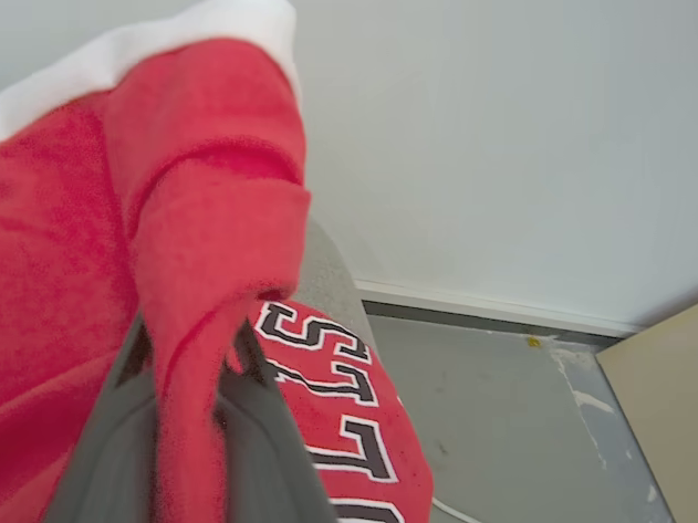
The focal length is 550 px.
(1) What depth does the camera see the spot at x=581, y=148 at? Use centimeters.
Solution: 55.4
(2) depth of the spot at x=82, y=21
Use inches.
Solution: 13.5
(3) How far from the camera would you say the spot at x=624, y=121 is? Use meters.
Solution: 0.537
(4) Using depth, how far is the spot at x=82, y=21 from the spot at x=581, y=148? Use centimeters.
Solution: 44.0
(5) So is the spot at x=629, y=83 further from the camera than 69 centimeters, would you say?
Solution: nope
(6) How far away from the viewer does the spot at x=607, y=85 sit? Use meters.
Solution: 0.501
